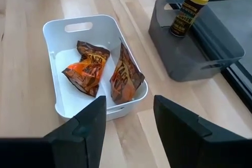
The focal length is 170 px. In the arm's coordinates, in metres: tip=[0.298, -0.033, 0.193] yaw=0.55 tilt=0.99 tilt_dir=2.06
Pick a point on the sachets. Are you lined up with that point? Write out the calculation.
Sachets: pixel (126, 80)
Going straight down, the gripper lands at: (107, 158)
Error right in the picture: about 0.022 m
Error up in the picture: about 0.097 m
Picture right, in the arm's axes = (cos(yaw), sin(yaw)) = (cos(0.55), sin(0.55)) = (0.853, 0.523)
Picture up, in the arm's axes = (-sin(yaw), cos(yaw)) = (-0.523, 0.853)
Move = error right * picture right + error up * picture up = 0.022 * (0.853, 0.523) + 0.097 * (-0.523, 0.853) = (-0.032, 0.094) m
Goal = tip + move = (0.298, -0.033) + (-0.032, 0.094) = (0.266, 0.061) m
Length of the move = sqrt((-0.032)^2 + 0.094^2) = 0.099 m
Lined up (within 0.02 m)? 0.099 >= 0.02, so no
